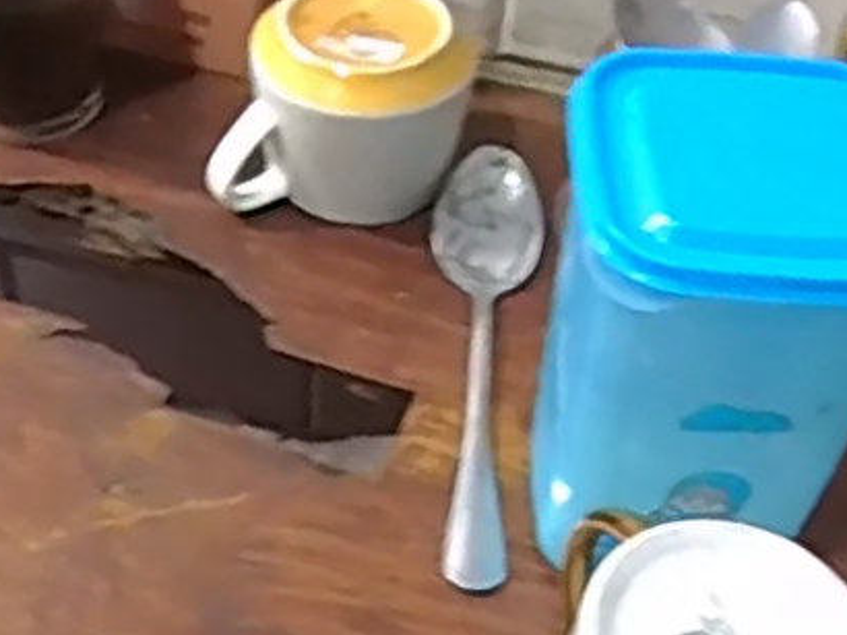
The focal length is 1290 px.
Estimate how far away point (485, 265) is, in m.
0.48
